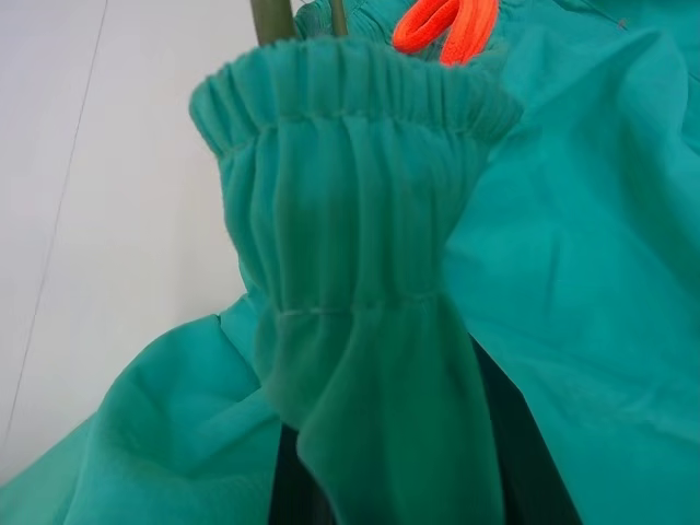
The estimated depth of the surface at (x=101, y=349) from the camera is 21.7cm.
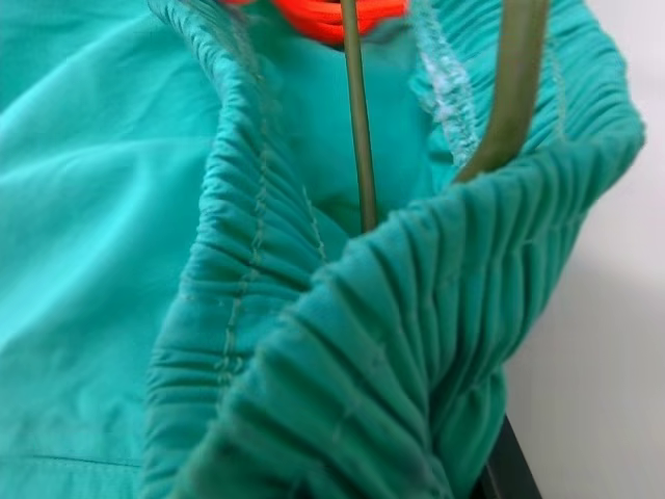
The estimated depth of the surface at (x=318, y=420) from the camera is 5.7cm.
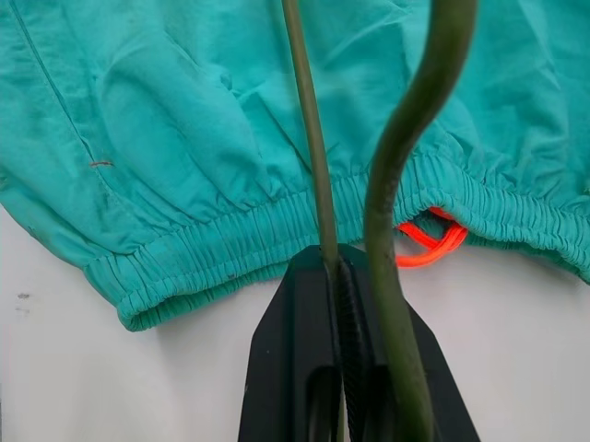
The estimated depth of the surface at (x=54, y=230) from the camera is 11.3cm.
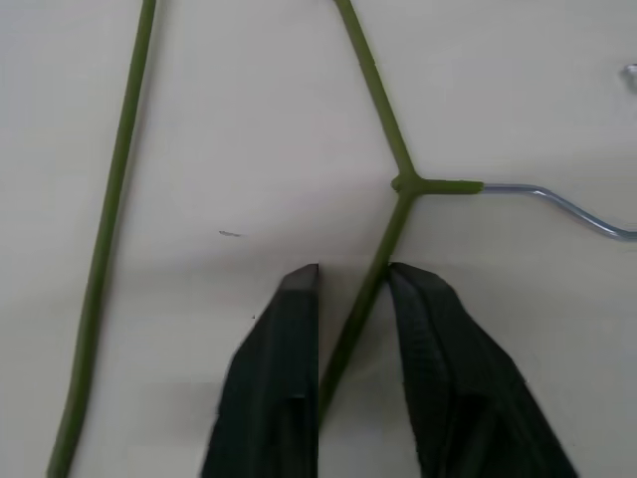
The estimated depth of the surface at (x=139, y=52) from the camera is 12.0cm.
